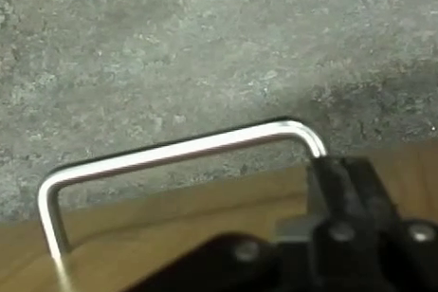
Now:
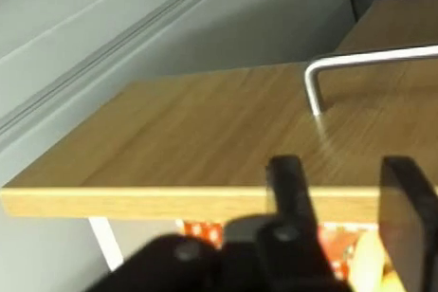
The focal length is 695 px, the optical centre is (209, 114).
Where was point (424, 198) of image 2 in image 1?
on the gripper
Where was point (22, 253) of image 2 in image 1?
out of view
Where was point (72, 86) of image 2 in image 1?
out of view
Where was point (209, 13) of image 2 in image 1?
out of view
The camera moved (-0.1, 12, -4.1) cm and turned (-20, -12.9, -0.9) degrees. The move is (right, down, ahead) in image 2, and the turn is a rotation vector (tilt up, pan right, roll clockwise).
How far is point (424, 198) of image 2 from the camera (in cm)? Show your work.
Match in image 1: it moves with the camera, so can't triangulate
Depth: about 14.3 cm
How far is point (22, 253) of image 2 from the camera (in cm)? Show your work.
Match in image 1: out of view, so can't triangulate
Depth: about 51.2 cm
